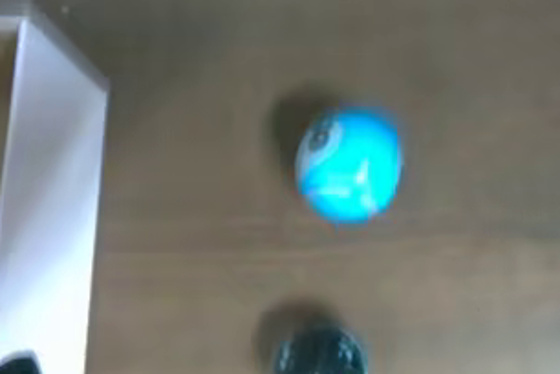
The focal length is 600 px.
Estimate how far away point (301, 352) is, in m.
0.322
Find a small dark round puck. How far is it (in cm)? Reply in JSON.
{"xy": [321, 358], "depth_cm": 32.1}
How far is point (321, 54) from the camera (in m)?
0.390
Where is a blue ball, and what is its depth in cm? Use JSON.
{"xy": [348, 165], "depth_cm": 31.2}
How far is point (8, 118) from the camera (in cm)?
28.2
